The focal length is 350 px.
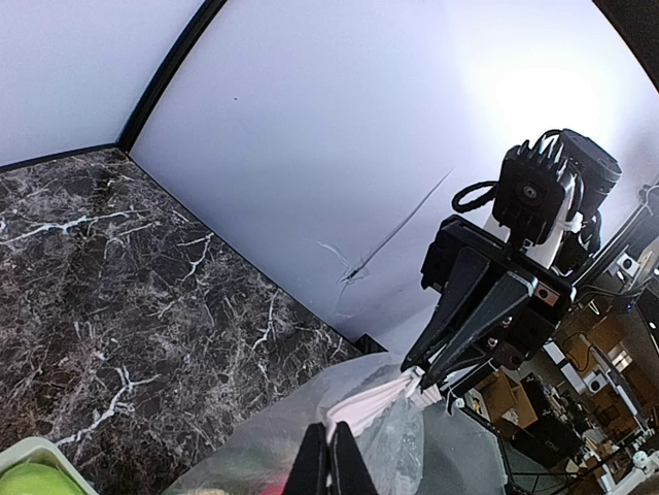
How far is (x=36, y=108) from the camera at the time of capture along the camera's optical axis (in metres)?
0.398

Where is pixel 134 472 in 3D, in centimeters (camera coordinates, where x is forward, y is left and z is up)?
(26.3, 18.2, -21.8)

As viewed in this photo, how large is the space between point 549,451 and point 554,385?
82.8 centimetres

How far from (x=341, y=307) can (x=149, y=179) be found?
50.2 cm

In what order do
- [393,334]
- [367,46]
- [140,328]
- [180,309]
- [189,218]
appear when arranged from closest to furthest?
[140,328]
[180,309]
[367,46]
[189,218]
[393,334]

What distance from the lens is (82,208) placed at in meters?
0.466

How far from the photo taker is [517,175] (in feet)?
0.489

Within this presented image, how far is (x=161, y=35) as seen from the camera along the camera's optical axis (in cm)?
55.7

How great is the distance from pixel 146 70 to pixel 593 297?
3.650 ft

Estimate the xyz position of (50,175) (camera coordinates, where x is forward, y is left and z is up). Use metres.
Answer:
(0.456, 0.444, 0.120)

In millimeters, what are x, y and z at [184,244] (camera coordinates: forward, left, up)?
(597, 241, 7)

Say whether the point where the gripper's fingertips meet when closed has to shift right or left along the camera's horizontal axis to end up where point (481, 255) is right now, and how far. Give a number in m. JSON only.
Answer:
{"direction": "right", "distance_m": 0.093}

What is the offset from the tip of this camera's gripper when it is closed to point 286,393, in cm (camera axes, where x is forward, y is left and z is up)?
(41.0, 5.3, -16.3)

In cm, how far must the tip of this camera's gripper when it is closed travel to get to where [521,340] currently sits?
16.9

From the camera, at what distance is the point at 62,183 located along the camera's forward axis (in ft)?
1.528

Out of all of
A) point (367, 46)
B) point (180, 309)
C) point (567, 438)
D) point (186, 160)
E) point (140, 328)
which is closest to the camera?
point (140, 328)

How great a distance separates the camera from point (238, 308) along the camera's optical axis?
0.573 metres

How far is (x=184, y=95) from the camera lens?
2.220 feet

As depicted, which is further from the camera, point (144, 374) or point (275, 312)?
point (275, 312)

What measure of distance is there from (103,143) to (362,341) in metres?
0.736

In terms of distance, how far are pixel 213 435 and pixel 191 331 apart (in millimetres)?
155

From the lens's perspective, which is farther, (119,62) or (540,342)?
(119,62)

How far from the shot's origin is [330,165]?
68.8 cm

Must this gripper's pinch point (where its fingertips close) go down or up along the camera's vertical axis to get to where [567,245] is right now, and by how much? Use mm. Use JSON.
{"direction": "up", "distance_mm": 57}

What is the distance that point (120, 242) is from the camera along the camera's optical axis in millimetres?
484

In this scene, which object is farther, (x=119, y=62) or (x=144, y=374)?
(x=119, y=62)

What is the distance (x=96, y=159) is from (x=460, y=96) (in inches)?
28.14
